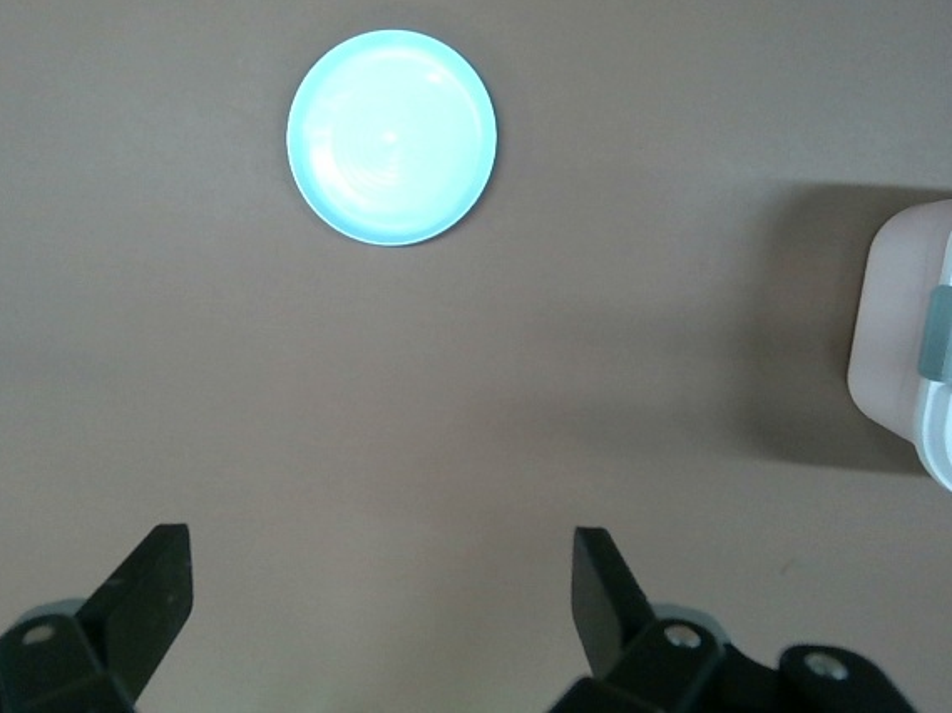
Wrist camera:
width of the blue plate near (392, 136) ... 18.5cm.
camera-to-blue plate near (392, 136) distance ... 58.1cm.
